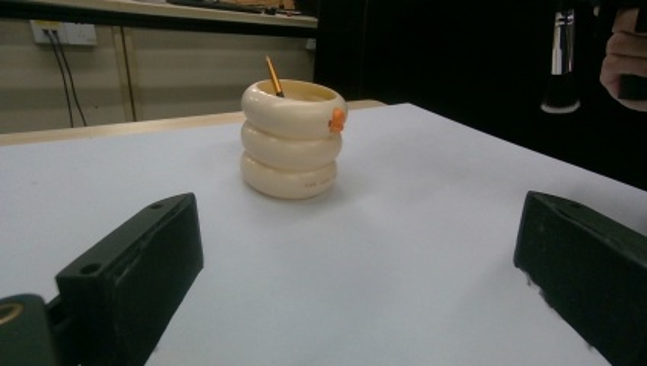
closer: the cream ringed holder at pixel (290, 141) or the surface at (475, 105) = cream ringed holder at pixel (290, 141)
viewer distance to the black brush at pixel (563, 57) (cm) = 25.5
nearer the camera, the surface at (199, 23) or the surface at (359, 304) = surface at (359, 304)
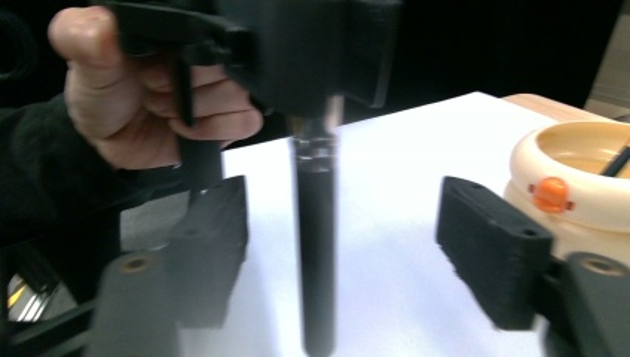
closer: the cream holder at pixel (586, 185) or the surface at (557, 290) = surface at (557, 290)
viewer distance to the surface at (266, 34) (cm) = 6.9
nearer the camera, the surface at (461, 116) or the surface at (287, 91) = surface at (287, 91)
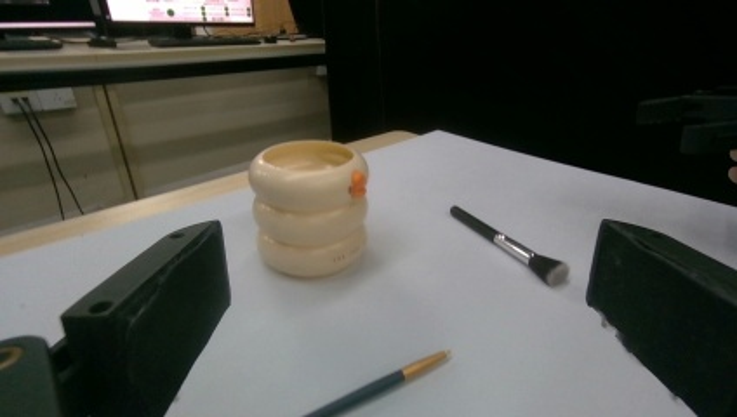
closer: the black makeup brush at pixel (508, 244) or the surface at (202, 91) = black makeup brush at pixel (508, 244)
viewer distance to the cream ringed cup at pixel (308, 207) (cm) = 29.4
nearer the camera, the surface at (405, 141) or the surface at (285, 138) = surface at (405, 141)
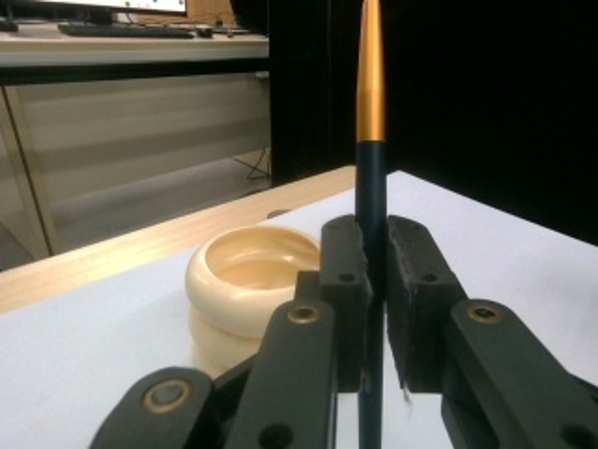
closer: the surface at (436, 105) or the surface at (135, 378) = surface at (135, 378)
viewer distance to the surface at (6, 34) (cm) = 123.1
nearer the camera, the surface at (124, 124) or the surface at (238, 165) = surface at (124, 124)
